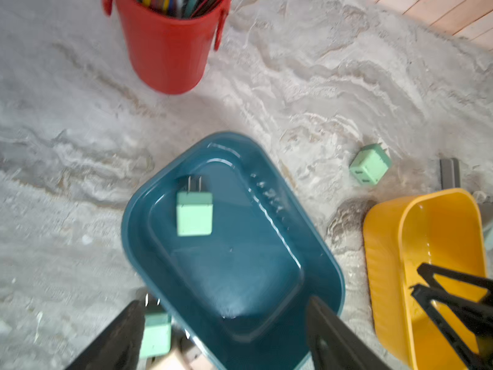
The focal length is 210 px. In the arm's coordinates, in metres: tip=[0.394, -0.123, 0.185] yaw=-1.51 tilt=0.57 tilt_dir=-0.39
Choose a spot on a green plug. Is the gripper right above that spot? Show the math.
Green plug: pixel (193, 213)
Spot straight below the gripper: (189, 237)
Gap right in the image: about 0.002 m
Gap up in the image: about 0.030 m
Image right, in the arm's axes = (cos(yaw), sin(yaw)) = (cos(-1.51), sin(-1.51)) = (0.061, -0.998)
Image up, in the arm's axes = (-sin(yaw), cos(yaw)) = (0.998, 0.061)
Move = gap right * image right + gap up * image up = 0.002 * (0.061, -0.998) + 0.030 * (0.998, 0.061) = (0.030, 0.000) m
Target = tip + move = (0.394, -0.123) + (0.030, 0.000) = (0.424, -0.123) m
Length of the move = sqrt(0.030^2 + 0.000^2) = 0.030 m
Lined up (within 0.02 m)? 0.030 >= 0.02, so no
